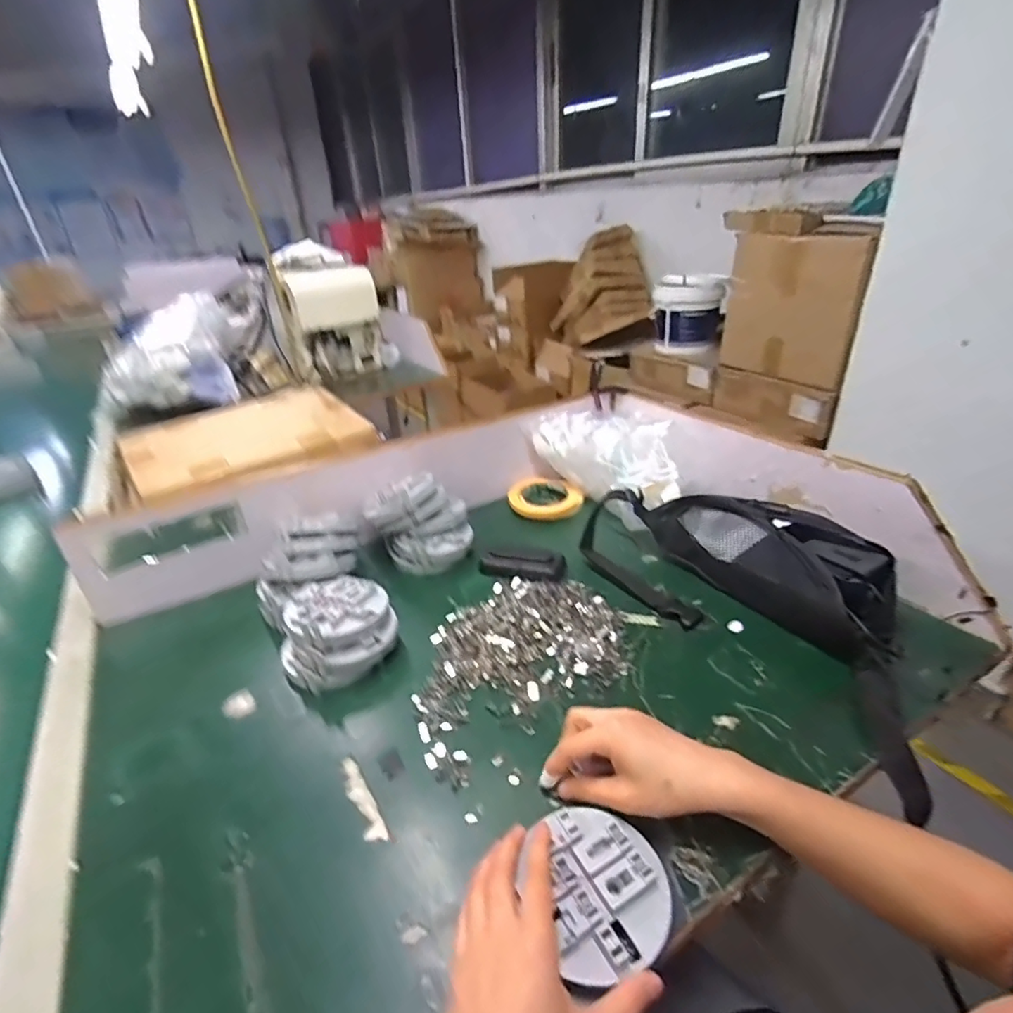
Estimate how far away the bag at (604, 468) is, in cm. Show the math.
Opposite edges: (538, 456), (671, 457)
Actual span ≈ 19.4 cm
Apparent span = √((671 - 538)² + (457 - 456)²) = 133 px
Focal length ≈ 540 px
Depth = focal length × actual span / apparent span = 540 × 19.4 / 133 = 78.8 cm
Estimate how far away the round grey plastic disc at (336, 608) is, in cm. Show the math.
Opposite edges: (282, 626), (390, 602)
Actual span ≈ 11.5 cm
Apparent span = √((390 - 282)² + (626 - 602)²) = 111 px
Depth = focal length × actual span / apparent span = 540 × 11.5 / 111 = 55.9 cm
